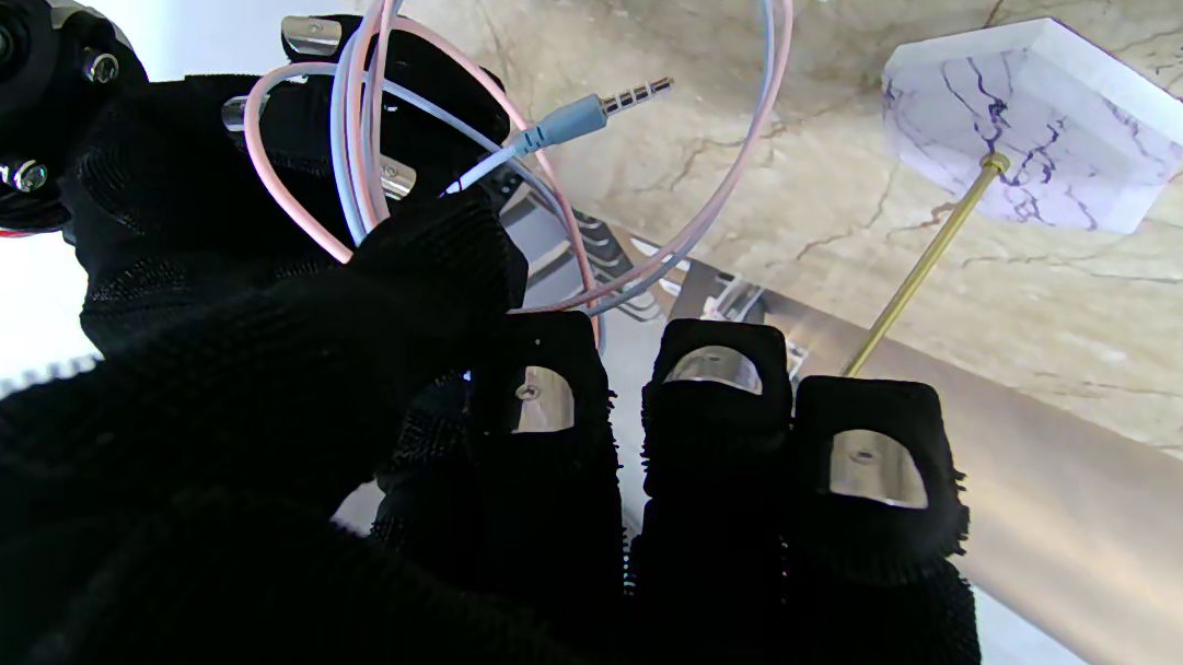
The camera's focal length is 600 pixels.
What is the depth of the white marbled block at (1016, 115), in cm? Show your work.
True size ≈ 9.0 cm
Opposite edges: (906, 45), (1152, 202)
Size in the image = √((1152 − 906)² + (202 − 45)²) = 292 px
Distance = focal length × true size / size in the image = 600 × 9.0 / 292 = 18.5 cm
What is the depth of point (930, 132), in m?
0.219
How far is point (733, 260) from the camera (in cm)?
60.6
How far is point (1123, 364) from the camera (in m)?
0.300
